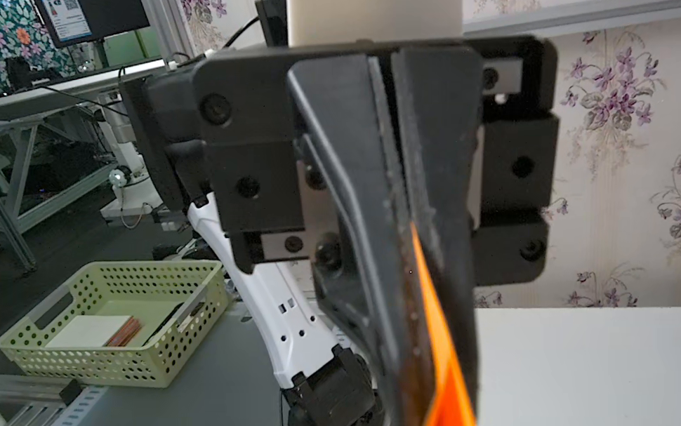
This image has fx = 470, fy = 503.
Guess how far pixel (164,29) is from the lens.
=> 0.713 m.
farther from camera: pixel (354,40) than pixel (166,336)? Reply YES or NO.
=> NO.
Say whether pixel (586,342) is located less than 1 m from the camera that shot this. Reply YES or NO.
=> YES.
